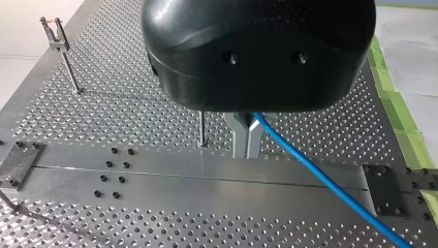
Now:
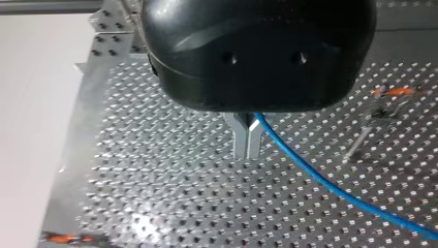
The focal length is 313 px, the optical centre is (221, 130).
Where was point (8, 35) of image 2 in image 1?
out of view
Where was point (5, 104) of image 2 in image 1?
out of view
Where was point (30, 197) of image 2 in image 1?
out of view
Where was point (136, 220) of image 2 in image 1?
out of view
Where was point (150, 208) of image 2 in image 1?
out of view
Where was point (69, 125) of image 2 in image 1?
out of view
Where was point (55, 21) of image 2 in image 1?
out of view
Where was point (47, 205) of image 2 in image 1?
out of view
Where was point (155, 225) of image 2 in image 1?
out of view
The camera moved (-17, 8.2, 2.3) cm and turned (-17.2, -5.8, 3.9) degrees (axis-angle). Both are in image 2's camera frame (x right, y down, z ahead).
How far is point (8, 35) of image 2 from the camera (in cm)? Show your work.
Same point in image 1: out of view, so can't triangulate
Estimated depth ≈ 61.1 cm
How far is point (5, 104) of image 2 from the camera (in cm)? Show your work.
Same point in image 1: out of view, so can't triangulate
Estimated depth ≈ 53.5 cm
